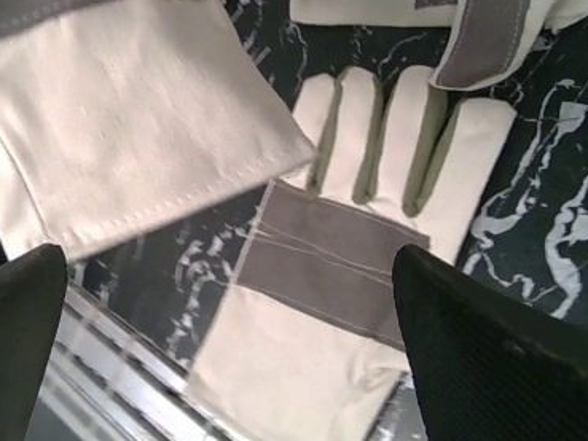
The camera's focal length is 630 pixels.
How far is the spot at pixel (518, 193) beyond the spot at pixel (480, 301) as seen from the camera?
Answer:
256 millimeters
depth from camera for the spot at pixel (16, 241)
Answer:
236 millimeters
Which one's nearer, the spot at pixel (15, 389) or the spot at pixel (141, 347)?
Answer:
The spot at pixel (15, 389)
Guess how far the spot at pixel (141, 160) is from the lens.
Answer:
236 millimeters
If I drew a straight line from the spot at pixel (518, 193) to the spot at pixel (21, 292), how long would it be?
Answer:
307 millimeters
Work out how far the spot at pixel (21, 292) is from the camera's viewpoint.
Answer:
115 millimeters
